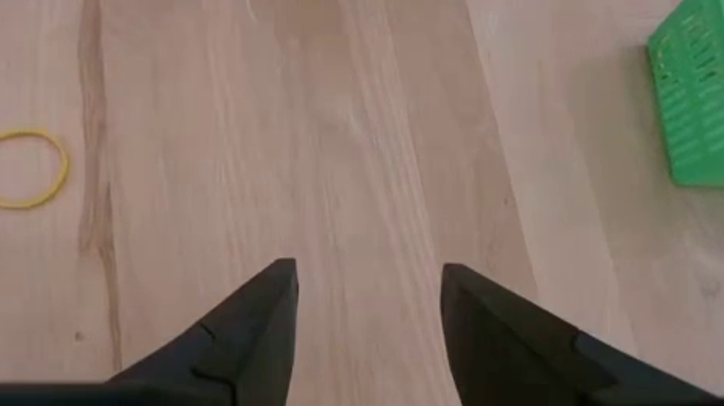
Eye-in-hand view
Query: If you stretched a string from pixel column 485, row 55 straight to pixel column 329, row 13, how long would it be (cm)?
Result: 8.6 cm
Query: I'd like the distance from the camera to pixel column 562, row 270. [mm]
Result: 255 mm
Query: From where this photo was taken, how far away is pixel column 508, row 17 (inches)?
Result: 11.2 in
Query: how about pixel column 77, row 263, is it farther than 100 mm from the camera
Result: yes
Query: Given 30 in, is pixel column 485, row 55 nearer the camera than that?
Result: yes
